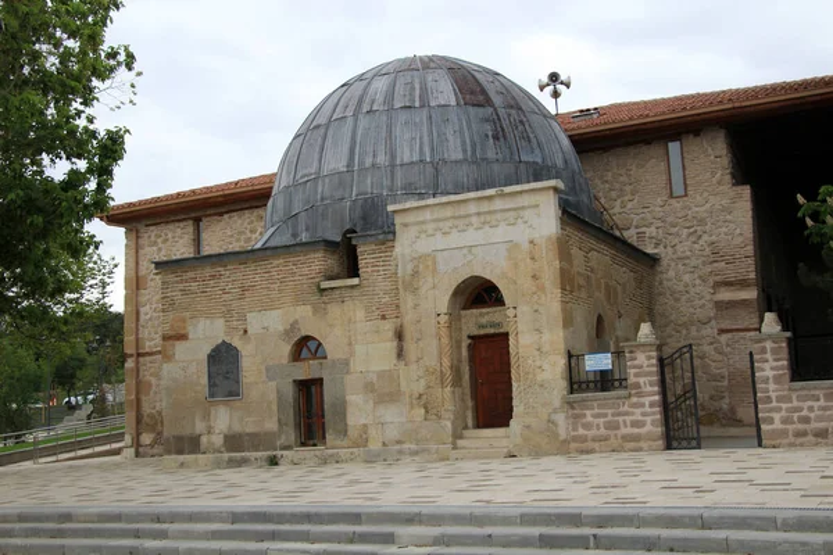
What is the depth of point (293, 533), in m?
8.844
